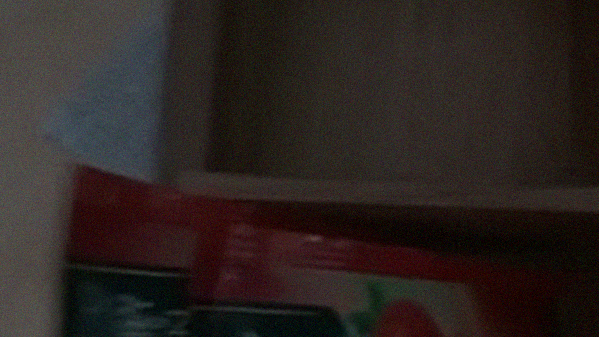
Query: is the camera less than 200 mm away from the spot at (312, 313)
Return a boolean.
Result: True
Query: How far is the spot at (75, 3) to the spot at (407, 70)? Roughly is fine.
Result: 75 mm
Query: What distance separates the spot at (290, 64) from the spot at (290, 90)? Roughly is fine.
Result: 6 mm
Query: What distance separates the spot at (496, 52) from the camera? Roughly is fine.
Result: 153 mm
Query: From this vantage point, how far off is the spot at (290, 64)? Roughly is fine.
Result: 158 mm
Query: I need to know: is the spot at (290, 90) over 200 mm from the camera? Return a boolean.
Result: False
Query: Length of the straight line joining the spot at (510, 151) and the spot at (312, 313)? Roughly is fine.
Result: 65 mm
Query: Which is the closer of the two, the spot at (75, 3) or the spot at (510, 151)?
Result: The spot at (510, 151)
